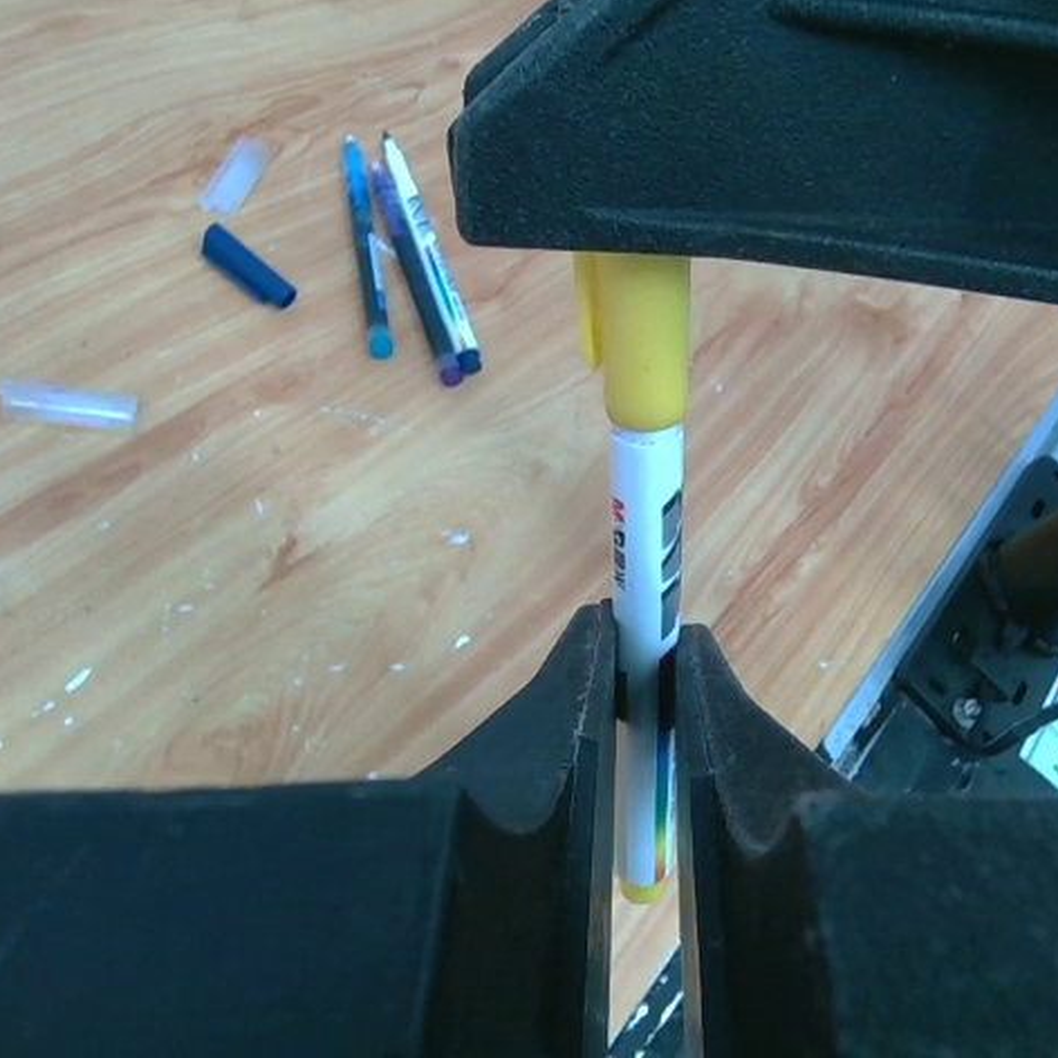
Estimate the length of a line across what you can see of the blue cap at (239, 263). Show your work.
Real span ≈ 4.3 cm
Edges: (205, 236), (290, 304)
Span in pixels = √((290 − 205)² + (304 − 236)²) = 109 px
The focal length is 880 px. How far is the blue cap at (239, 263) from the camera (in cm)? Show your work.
Depth = focal length × real span ÷ span in pixels = 880 × 4.3 ÷ 109 = 34.7 cm
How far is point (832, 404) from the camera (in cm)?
47.2
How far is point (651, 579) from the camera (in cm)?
12.5
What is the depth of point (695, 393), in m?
0.43
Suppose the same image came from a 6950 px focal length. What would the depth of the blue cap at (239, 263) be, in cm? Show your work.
Depth = focal length × real span ÷ span in pixels = 6950 × 4.3 ÷ 109 = 274.2 cm
